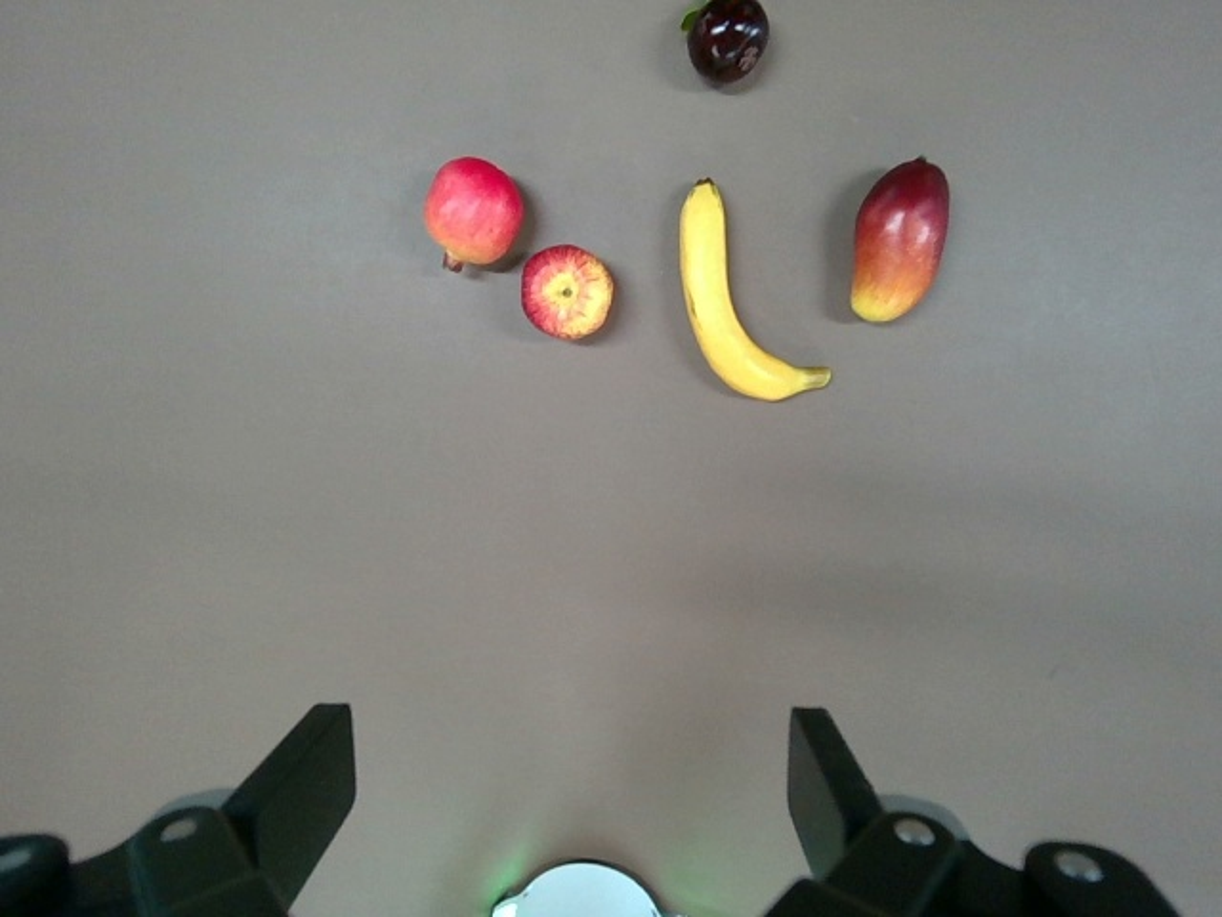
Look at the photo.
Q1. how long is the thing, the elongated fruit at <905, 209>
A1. About 0.114 m

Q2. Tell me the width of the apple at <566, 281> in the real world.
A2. About 0.070 m

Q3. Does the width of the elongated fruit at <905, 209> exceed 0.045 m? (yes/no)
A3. Yes

